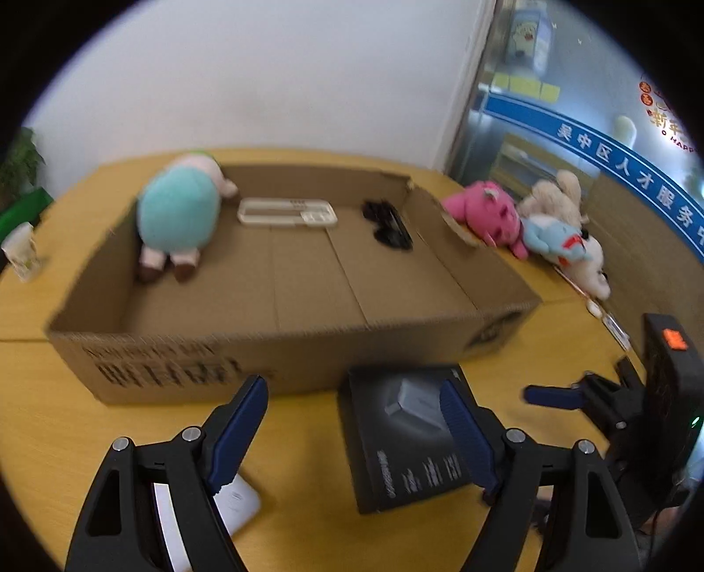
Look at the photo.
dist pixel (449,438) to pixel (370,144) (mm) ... 969
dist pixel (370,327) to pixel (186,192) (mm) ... 224
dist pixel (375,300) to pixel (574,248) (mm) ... 480
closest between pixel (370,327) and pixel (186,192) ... pixel (370,327)
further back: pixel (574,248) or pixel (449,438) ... pixel (574,248)
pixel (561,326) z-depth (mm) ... 377
